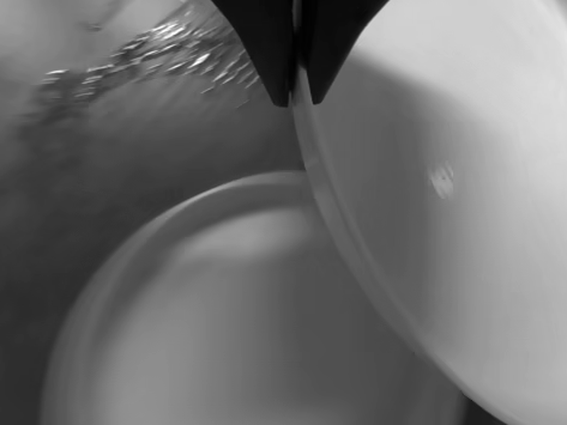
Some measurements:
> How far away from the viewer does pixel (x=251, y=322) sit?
About 19.2 cm
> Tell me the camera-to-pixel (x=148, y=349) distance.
About 17.9 cm
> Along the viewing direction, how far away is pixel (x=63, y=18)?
About 18.4 cm
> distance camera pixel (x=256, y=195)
About 19.1 cm
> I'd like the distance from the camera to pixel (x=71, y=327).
About 17.4 cm
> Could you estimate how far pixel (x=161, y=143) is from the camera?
About 19.0 cm
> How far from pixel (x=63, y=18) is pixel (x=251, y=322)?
About 16.8 cm
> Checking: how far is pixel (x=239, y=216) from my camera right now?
About 19.2 cm
